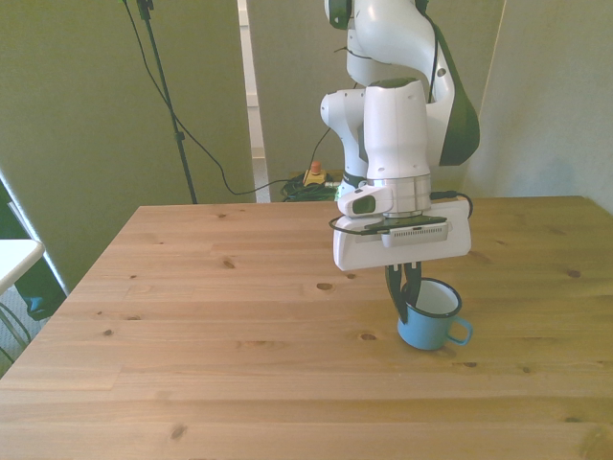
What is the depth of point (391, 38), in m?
0.624
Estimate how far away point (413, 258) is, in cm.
53.8
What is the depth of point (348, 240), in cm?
52.1
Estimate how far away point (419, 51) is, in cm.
61.6
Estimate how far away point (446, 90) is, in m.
0.577
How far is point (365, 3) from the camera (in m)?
0.631
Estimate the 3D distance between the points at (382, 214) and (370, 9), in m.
0.366
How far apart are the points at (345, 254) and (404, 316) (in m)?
0.138
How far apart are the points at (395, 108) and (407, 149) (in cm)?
5.3
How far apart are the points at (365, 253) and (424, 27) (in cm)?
38.4
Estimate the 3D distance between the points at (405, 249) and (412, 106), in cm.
19.2
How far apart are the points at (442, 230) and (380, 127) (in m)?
0.172
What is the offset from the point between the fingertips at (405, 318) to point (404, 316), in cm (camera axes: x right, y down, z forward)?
-0.5, -0.6, -1.3
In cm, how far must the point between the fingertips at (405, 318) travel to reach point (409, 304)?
3.0
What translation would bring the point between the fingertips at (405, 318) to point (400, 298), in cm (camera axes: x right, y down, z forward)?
-1.2, -3.4, -2.0
